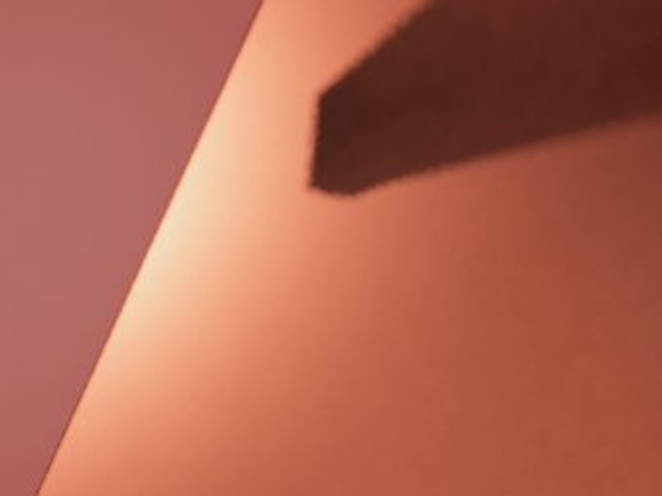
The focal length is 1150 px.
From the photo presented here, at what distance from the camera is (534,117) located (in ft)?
0.41

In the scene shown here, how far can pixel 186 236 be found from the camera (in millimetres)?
143

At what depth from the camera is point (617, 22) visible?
119mm

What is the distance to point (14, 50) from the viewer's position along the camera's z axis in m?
0.13

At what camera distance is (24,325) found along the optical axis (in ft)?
0.50
